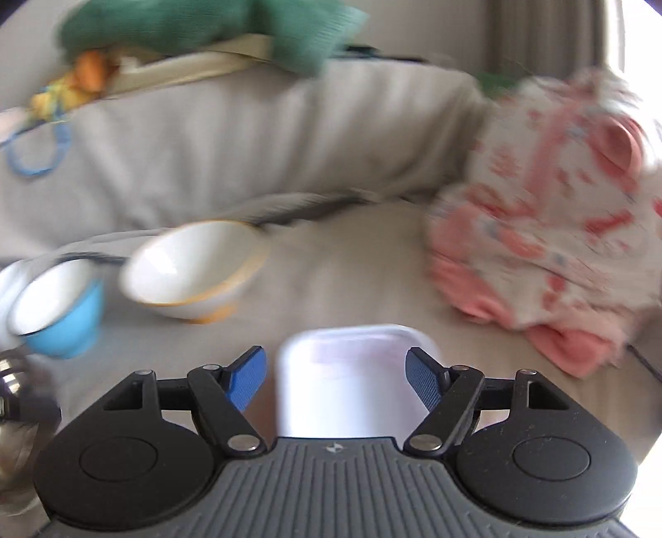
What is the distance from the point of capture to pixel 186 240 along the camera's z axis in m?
0.331

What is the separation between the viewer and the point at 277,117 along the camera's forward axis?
44.9 cm

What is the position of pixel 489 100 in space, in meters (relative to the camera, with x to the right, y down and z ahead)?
(0.301, -0.353, 0.478)

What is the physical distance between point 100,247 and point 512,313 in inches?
21.63

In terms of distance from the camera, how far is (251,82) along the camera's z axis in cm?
41.1

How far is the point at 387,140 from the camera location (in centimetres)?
51.4

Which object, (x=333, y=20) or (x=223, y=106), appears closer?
(x=333, y=20)

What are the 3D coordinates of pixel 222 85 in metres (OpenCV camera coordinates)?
(-0.182, -0.311, 0.399)

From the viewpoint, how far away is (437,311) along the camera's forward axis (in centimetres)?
29.2

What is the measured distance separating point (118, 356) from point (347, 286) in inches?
9.88

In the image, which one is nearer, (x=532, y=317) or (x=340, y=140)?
(x=532, y=317)

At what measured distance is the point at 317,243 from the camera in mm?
390

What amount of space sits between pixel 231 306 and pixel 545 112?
48.8 cm

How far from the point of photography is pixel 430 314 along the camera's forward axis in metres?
0.290

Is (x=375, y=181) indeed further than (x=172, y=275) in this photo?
Yes

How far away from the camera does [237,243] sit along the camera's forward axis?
32.4 cm

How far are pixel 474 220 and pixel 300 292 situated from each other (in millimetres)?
222
